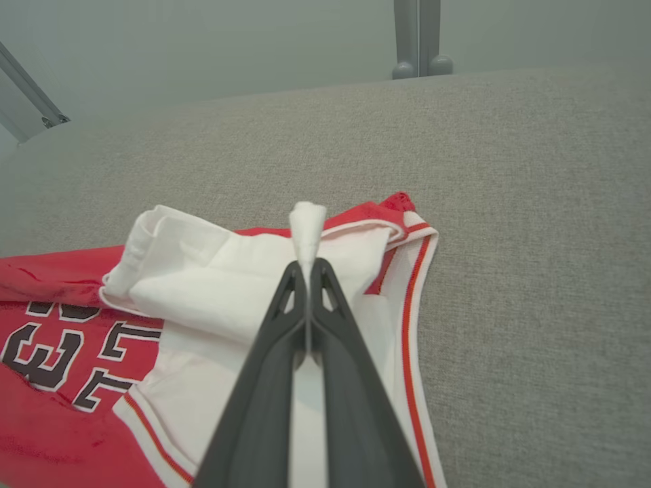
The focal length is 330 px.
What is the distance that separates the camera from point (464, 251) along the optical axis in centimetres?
19.9

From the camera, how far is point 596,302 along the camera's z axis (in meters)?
0.170

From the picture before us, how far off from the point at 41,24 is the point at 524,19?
1001 millimetres

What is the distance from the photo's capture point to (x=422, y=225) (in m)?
0.205

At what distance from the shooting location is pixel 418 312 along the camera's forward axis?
180 millimetres

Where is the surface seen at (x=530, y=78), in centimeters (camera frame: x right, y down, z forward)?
(18.5, -15.0, 31.1)

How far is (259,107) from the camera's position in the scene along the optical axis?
374mm

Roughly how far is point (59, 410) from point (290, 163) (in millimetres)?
234

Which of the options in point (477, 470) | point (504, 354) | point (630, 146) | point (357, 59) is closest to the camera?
point (477, 470)

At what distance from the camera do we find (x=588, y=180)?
214 millimetres

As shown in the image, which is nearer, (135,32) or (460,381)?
(460,381)

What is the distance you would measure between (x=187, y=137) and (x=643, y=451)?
405mm

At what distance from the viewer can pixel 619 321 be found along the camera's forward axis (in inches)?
6.44

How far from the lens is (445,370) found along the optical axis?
164 mm

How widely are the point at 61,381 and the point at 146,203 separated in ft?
0.513

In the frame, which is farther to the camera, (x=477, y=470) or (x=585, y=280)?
(x=585, y=280)

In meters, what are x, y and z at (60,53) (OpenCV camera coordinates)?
(-0.656, -0.476, 0.752)

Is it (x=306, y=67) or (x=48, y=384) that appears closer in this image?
(x=48, y=384)

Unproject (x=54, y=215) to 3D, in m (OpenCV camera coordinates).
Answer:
(-0.279, -0.029, 0.317)

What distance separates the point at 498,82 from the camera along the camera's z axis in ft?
1.035

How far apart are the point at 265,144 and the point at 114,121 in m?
0.295

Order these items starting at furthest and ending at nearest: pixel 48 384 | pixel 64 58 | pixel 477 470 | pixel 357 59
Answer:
pixel 64 58 → pixel 357 59 → pixel 48 384 → pixel 477 470

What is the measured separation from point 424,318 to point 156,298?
134 millimetres
